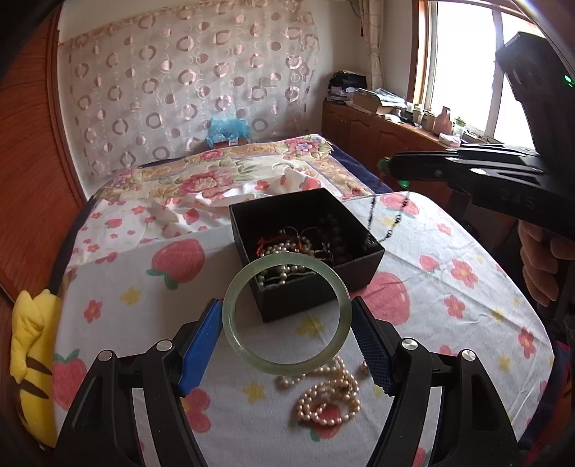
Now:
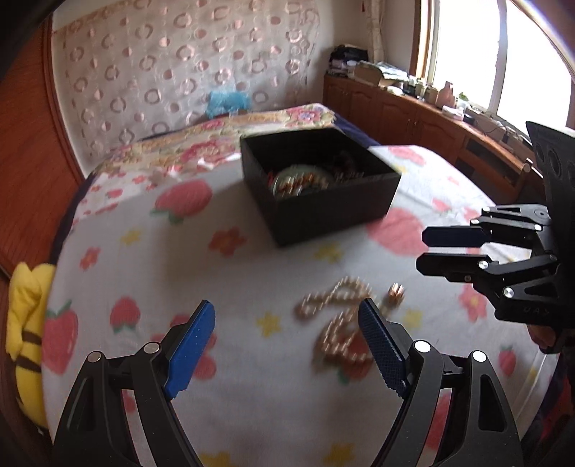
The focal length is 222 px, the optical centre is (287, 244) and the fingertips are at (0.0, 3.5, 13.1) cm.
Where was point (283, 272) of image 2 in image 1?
[268, 346]
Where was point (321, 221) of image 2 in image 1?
[303, 301]
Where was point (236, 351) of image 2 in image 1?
[227, 411]
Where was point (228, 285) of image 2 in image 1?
[220, 356]
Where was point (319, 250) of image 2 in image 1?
[302, 324]
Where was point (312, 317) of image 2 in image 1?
[290, 387]
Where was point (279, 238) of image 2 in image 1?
[264, 316]
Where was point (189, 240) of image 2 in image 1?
[184, 308]
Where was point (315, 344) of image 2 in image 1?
[293, 409]
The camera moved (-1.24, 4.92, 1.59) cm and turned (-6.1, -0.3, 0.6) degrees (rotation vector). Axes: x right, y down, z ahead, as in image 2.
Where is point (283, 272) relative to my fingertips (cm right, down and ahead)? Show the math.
Same point in image 1: (268, 346)
Lens distortion: too large to triangulate
Depth by eye ≈ 17.8 cm
Right of the camera = (x − centre x) × depth ÷ focal length = (283 − 287) × 17.8 ÷ 222 = -0.3 cm
Down from the camera = (y − centre y) × depth ÷ focal length = (272 − 244) × 17.8 ÷ 222 = 2.2 cm
From the fingertips = (right, down, depth) − fingertips = (-0.3, 2.2, 17.8) − (0.0, 3.5, 13.1) = (-0.3, -1.3, 4.7) cm
If I closed now, would that point be between the fingertips? no
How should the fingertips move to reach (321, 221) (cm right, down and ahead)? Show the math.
Same point in image 1: (303, 301)
Lens distortion: small
Without the rotation = (303, 301) rotated by (6.1, 0.3, -0.6) degrees = (304, 276)
Shift in y = 276 − 221 = 55 px
Pixels from centre = 276 − 244 = 32 px
Depth = (focal length × move down − pixels from centre × move ahead) ÷ shift = (222 × 4.92 − 32 × 1.59) ÷ 55 = (1092.24 − 50.88) ÷ 55 = 1041.36 ÷ 55 = 18.9 cm
Right of the camera = (x − centre x) × depth ÷ focal length = (321 − 287) × 18.9 ÷ 222 = 2.9 cm
Down from the camera = (y − centre y) × depth ÷ focal length = (221 − 244) × 18.9 ÷ 222 = -2.0 cm
From the fingertips = (right, down, depth) − fingertips = (2.9, -2.0, 18.9) − (0.0, 3.5, 13.1) = (2.9, -5.5, 5.8) cm
If I closed now, would that point be between the fingertips? no
